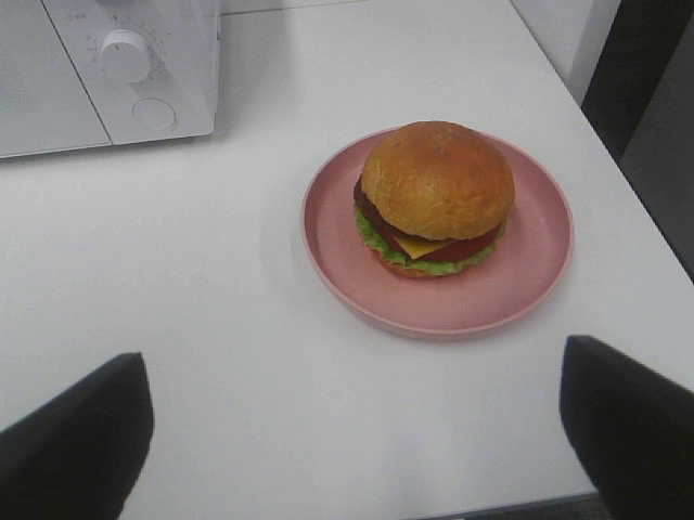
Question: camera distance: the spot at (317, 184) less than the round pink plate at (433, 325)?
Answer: nope

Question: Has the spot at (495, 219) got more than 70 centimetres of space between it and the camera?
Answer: nope

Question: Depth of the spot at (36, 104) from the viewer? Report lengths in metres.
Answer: about 0.459 metres

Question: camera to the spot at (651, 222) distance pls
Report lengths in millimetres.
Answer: about 443 millimetres

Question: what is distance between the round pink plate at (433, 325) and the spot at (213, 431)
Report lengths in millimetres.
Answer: about 164 millimetres

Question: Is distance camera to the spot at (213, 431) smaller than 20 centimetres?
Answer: nope

